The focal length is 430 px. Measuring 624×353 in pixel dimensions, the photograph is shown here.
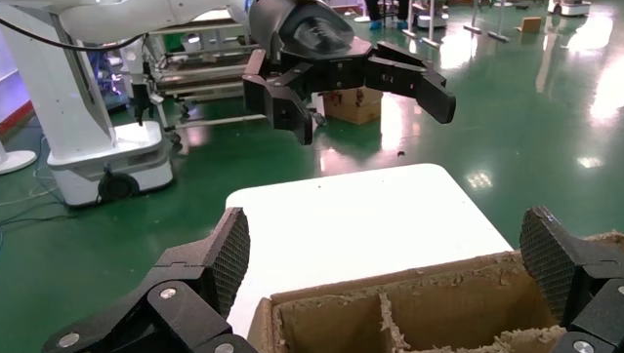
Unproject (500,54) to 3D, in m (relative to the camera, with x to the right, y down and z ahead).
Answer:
(1.990, -1.296, 4.366)

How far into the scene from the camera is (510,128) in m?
2.897

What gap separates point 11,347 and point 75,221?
31.62 inches

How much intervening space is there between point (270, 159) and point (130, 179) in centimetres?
80.4

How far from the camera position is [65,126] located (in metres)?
2.209

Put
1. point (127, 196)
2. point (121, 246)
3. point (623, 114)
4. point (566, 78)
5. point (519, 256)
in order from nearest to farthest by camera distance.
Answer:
1. point (519, 256)
2. point (121, 246)
3. point (127, 196)
4. point (623, 114)
5. point (566, 78)

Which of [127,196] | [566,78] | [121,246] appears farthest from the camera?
[566,78]

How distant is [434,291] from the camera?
41.5 cm

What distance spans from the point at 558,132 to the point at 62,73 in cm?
292.1

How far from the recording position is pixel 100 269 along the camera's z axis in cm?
198.2

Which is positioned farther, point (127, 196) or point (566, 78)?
point (566, 78)

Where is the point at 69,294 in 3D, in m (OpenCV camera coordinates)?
(-1.007, 0.495, 1.859)

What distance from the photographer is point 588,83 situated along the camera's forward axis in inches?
138.30

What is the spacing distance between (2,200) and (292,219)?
7.696ft

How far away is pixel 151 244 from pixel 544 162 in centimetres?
224.7

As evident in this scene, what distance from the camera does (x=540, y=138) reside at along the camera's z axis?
2714 mm

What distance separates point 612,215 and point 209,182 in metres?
2.187

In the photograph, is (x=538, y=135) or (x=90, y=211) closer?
(x=90, y=211)

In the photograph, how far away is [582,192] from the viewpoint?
2.178 meters

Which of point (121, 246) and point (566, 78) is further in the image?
point (566, 78)

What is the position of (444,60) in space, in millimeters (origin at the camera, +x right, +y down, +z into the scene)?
(1369, -1190, 4316)

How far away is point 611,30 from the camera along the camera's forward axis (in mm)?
4940

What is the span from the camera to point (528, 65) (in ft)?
13.187
